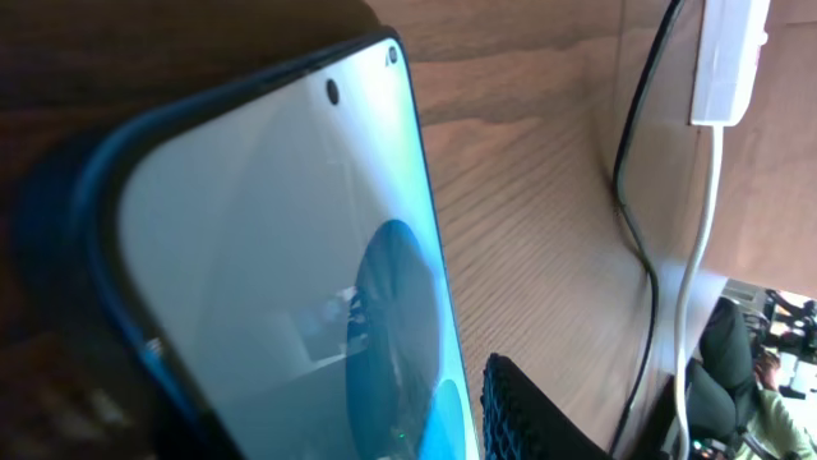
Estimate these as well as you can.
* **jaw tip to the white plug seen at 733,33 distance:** 29.9 centimeters
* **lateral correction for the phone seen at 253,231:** Left: 2.2 centimeters
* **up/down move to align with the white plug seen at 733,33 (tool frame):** Up: 7.0 centimeters
